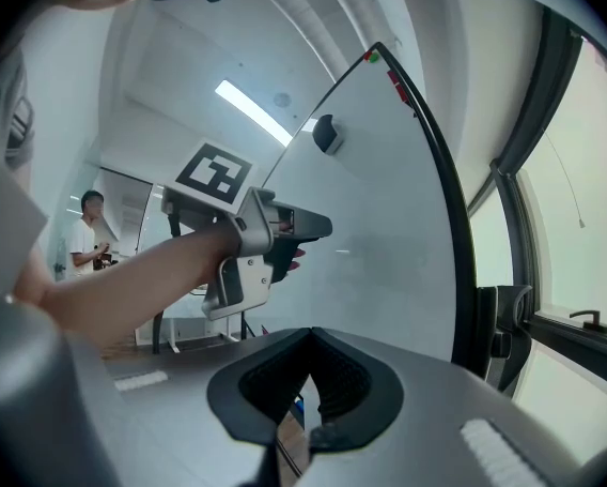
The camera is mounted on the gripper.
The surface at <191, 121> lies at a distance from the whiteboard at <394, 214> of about 3225 millimeters.
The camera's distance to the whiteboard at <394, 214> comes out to 203 millimeters.
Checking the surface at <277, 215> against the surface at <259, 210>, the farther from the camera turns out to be the surface at <277, 215>.
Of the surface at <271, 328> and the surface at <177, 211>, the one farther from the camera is the surface at <271, 328>.
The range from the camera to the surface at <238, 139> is 2434 millimeters.
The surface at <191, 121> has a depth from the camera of 1955 millimeters.
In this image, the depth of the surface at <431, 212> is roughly 158 millimeters.
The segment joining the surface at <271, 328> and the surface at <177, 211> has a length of 538 millimeters.
